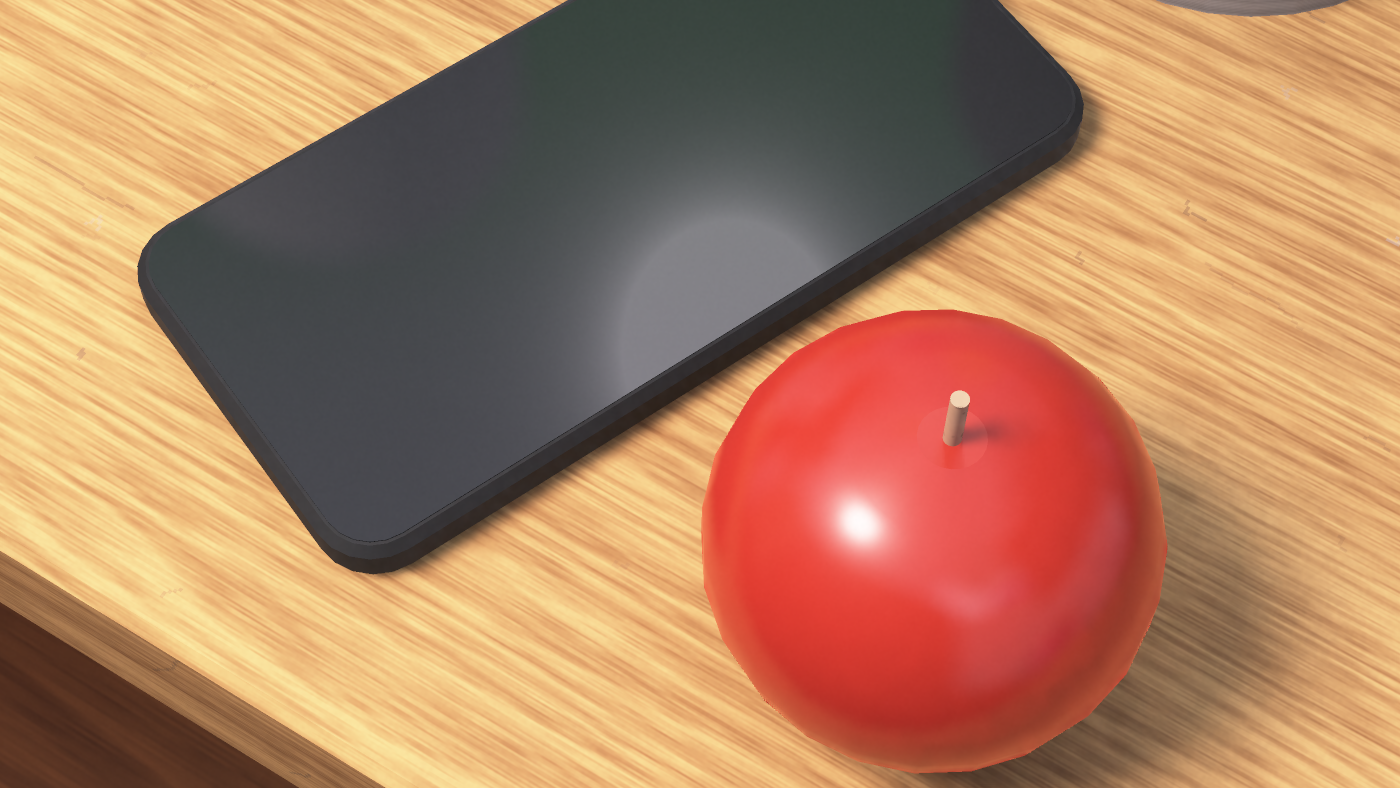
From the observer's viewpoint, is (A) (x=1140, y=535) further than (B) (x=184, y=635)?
No

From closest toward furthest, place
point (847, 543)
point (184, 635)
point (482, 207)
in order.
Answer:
1. point (847, 543)
2. point (184, 635)
3. point (482, 207)

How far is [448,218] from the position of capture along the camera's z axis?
1.400 ft

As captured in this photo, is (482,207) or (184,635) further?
(482,207)

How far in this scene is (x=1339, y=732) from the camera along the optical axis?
1.297ft

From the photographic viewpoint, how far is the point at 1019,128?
43.7cm

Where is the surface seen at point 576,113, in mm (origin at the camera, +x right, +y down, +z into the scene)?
(-20, -45, 437)

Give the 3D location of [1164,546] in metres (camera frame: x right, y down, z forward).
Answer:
(0.063, 0.021, 0.369)

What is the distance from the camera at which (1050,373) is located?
361 mm

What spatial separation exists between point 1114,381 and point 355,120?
0.127 metres

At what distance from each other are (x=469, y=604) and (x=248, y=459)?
4.2 centimetres

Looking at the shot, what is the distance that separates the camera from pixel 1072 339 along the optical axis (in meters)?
0.427

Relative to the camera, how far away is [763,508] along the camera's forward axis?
357mm

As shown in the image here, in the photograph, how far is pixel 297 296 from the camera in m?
0.419

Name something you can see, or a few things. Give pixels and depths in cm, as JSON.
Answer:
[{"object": "phone", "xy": [581, 238], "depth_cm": 42.5}]

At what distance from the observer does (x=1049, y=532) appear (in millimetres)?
349

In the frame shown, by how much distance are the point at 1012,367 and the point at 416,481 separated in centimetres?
9.6

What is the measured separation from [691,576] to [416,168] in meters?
0.080
